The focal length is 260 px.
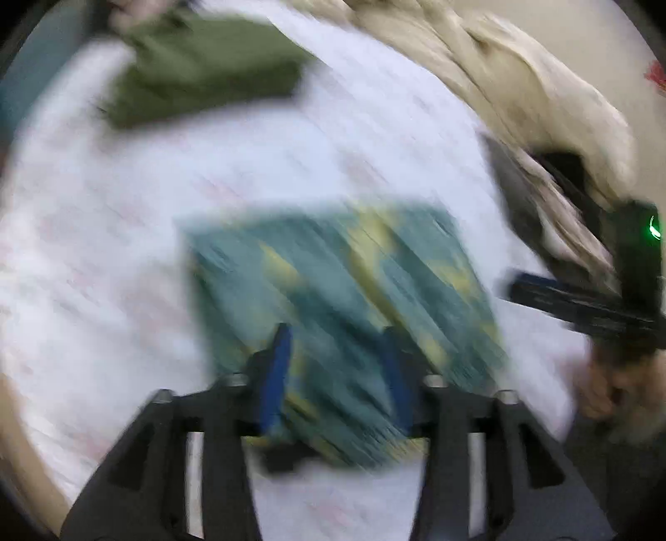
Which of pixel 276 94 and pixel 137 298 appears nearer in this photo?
pixel 137 298

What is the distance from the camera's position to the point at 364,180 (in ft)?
0.931

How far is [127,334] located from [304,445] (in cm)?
15.7

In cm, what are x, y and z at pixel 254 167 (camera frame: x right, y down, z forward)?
(-8.2, -10.3, 24.3)

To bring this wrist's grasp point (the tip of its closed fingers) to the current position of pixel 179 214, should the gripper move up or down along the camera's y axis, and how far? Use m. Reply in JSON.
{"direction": "up", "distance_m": 0.083}

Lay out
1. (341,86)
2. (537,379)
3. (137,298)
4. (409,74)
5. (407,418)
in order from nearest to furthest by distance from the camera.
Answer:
(407,418)
(137,298)
(537,379)
(341,86)
(409,74)

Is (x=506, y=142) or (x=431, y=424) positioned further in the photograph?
(x=506, y=142)

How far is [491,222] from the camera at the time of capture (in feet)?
1.050

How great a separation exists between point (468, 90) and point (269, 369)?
0.742 metres

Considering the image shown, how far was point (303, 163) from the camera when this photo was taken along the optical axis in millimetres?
266

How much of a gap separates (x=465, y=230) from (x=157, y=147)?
387mm

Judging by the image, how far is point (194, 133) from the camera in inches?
9.22

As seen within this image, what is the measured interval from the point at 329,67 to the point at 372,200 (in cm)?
30.5

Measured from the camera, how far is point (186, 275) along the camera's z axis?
0.593ft

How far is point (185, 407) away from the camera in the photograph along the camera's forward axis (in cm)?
6.5

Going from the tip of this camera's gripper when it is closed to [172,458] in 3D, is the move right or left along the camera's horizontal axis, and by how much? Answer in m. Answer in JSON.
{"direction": "left", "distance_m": 0.045}

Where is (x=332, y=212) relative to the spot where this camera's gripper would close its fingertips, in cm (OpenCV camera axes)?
(-0.1, -8.1, 8.2)

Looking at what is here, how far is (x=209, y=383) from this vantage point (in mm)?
157

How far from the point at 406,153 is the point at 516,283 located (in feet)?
0.766

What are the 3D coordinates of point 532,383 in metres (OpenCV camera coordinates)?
(0.276, 0.162, 0.248)

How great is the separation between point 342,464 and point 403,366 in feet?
0.419

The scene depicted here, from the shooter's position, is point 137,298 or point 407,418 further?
point 137,298

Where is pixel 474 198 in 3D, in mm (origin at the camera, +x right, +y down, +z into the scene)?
(209, -103, 330)

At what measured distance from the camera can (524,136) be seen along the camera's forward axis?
0.424 m

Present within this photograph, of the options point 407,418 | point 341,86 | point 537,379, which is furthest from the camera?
point 341,86

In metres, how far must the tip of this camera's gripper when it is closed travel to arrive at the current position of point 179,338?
0.121

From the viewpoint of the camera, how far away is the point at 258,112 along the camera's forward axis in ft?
0.905
